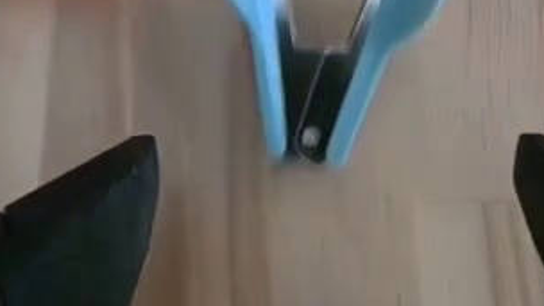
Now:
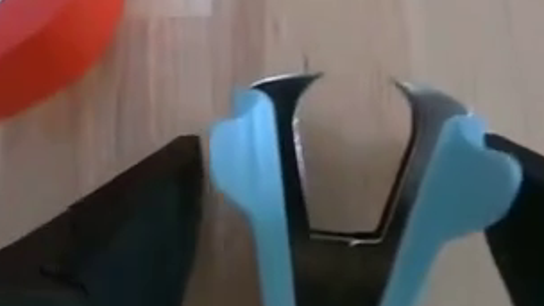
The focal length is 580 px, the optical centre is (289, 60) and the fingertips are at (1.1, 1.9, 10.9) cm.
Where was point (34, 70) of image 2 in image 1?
out of view
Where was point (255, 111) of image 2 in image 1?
out of view
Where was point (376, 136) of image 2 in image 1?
out of view
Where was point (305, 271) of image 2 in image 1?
[290, 66]
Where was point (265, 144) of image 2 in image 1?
out of view
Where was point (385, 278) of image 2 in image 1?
[350, 76]
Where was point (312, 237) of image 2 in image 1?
[295, 50]
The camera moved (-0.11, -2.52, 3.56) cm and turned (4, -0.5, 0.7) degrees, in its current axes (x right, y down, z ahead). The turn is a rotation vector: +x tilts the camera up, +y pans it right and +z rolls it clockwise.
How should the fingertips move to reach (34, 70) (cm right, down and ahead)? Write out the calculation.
In image 1: out of view, so can't triangulate
Depth: about 11.5 cm
Right of the camera = (x - centre x) * depth / focal length = (34 - 289) * 11.5 / 580 = -5.1 cm
Down from the camera = (y - centre y) * depth / focal length = (70 - 60) * 11.5 / 580 = 0.2 cm
From the fingertips = (right, down, depth) - fingertips = (-5.1, 0.2, 11.5) - (1.1, 1.9, 10.9) = (-6.2, -1.7, 0.6) cm
Between the fingers? no
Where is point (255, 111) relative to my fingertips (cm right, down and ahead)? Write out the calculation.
In image 1: out of view, so can't triangulate
Depth: about 9.8 cm
Right of the camera = (x - centre x) * depth / focal length = (255 - 289) * 9.8 / 580 = -0.6 cm
Down from the camera = (y - centre y) * depth / focal length = (111 - 60) * 9.8 / 580 = 0.9 cm
From the fingertips = (right, down, depth) - fingertips = (-0.6, 0.9, 9.8) - (1.1, 1.9, 10.9) = (-1.7, -1.0, -1.1) cm
Between the fingers? maybe
